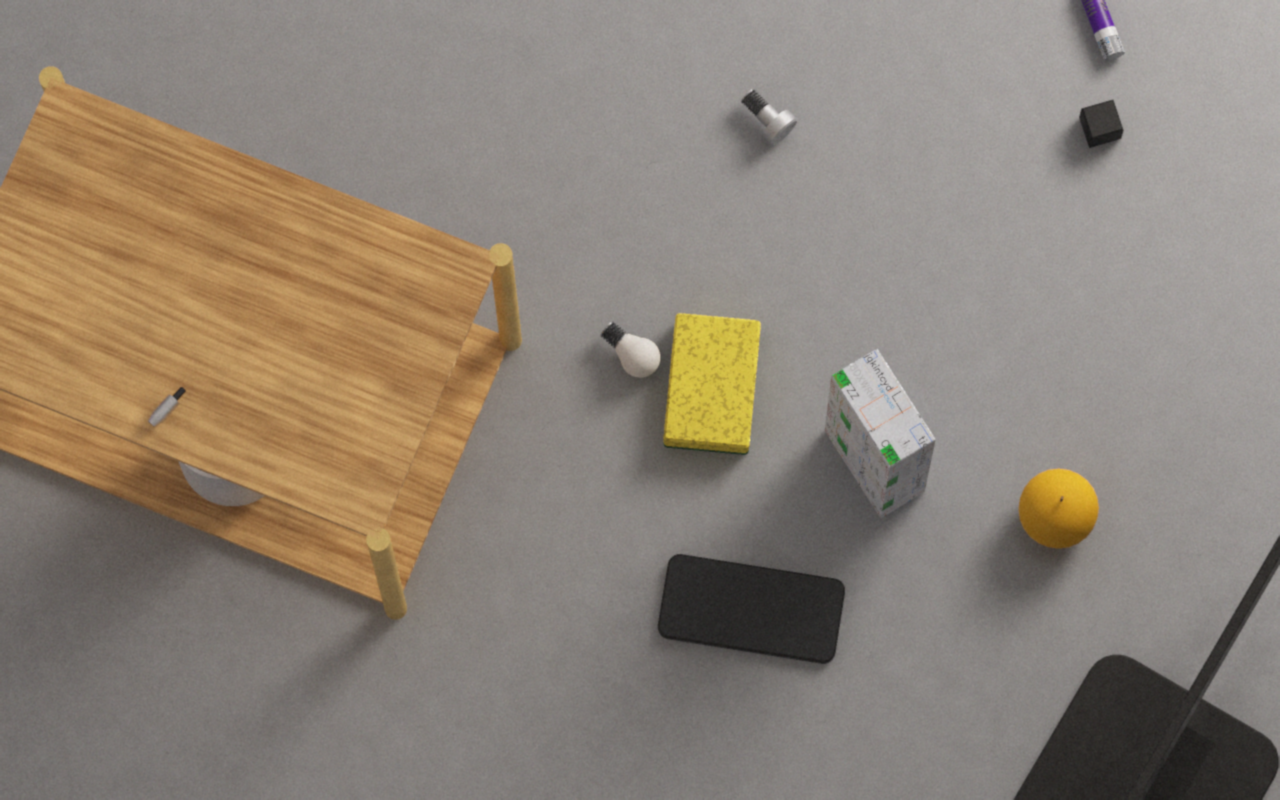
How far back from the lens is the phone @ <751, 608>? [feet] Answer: 13.7 feet.
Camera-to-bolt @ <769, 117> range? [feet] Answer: 13.9 feet.
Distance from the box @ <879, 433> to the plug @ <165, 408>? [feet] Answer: 1.8 feet.
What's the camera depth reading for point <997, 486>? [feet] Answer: 13.8 feet.
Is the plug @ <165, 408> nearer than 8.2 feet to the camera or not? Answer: No.
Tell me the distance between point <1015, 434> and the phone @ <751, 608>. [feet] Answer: 0.9 feet.
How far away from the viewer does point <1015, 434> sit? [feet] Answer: 13.8 feet.
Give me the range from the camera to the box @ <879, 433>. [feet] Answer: 13.2 feet.
